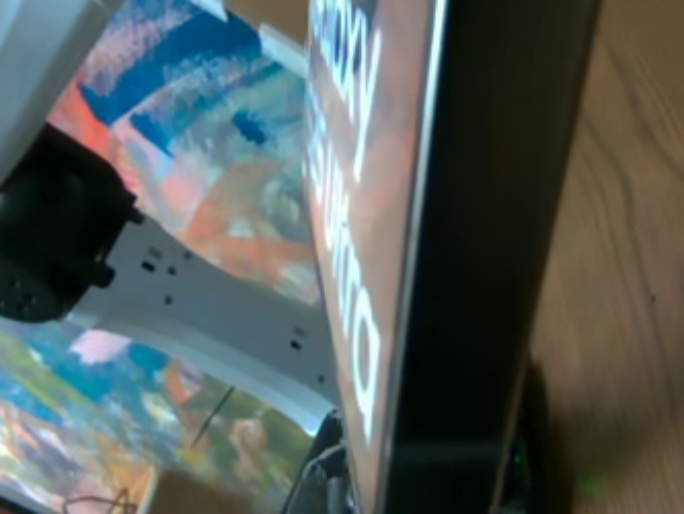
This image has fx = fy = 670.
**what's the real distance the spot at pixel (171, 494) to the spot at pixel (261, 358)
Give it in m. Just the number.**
1.334

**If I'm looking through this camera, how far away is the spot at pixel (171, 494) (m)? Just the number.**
1.620

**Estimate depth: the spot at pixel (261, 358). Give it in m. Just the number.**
0.430

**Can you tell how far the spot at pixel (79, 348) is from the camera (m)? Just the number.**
1.396

